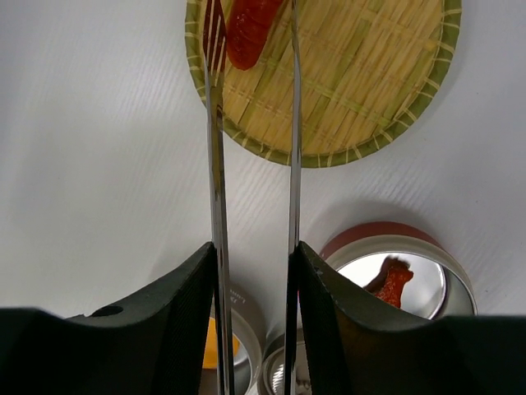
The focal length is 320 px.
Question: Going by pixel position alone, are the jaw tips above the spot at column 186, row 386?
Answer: Yes.

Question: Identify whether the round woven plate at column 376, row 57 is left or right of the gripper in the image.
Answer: Going by the photo, right.

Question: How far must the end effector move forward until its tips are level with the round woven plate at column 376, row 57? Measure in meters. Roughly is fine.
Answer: Still 0.13 meters.

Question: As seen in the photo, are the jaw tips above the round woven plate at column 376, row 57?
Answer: No.

